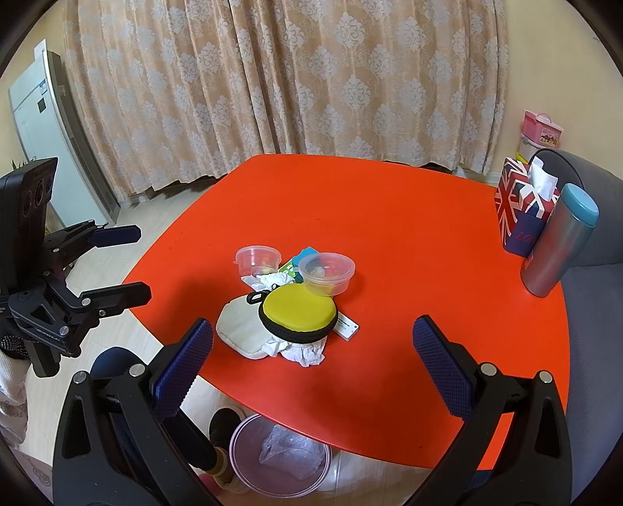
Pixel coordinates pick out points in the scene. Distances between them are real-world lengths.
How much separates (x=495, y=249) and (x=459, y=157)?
1040 mm

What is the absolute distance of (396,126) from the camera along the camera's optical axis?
3.443 feet

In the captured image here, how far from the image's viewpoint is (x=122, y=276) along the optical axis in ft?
3.864

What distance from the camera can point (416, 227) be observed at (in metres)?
0.371

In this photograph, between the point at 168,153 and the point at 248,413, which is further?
the point at 168,153

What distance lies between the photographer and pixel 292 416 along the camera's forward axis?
0.210 metres

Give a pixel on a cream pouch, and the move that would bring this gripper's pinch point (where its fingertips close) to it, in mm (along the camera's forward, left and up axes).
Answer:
(237,331), offset (139, 91, -54)

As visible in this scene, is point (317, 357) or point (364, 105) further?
point (364, 105)

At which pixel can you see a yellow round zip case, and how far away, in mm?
(297, 311), 245 mm

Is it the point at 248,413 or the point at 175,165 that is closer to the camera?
the point at 248,413

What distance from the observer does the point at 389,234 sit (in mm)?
368

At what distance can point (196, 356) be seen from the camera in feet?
0.291

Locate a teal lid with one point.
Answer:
(579, 204)

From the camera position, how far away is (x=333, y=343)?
0.860ft

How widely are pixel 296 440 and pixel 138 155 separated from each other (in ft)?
6.214

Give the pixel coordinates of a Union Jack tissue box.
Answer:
(523, 202)

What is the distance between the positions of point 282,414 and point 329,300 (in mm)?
138

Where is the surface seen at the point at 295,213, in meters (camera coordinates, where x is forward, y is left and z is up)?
(0.435, 0.032, 0.077)

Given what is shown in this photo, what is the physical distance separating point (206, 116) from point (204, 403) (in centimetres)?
137.5

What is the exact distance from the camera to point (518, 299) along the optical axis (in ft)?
0.822

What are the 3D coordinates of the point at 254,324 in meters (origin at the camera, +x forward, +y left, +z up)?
(0.272, 0.069, -0.082)

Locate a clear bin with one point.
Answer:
(280, 453)

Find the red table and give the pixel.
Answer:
(409, 241)
